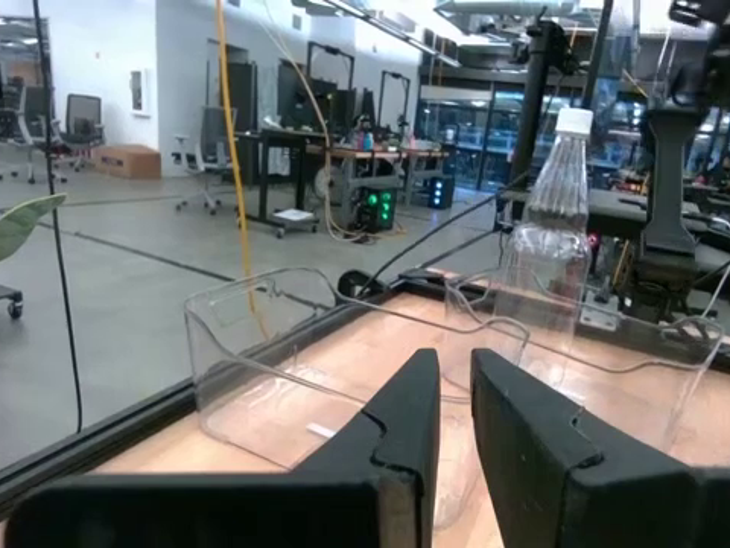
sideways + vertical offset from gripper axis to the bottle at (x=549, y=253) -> In the end effector's frame, pointing the fingers straight at the bottle at (x=549, y=253) calls for a shift of 0.117 meters right and 0.073 meters down.
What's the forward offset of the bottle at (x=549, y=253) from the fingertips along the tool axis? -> The axial distance from the jaws to the bottle at (x=549, y=253) is 0.327 meters.
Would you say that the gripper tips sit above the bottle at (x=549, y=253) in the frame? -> No.
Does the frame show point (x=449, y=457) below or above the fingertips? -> In the frame, point (x=449, y=457) is below the fingertips.
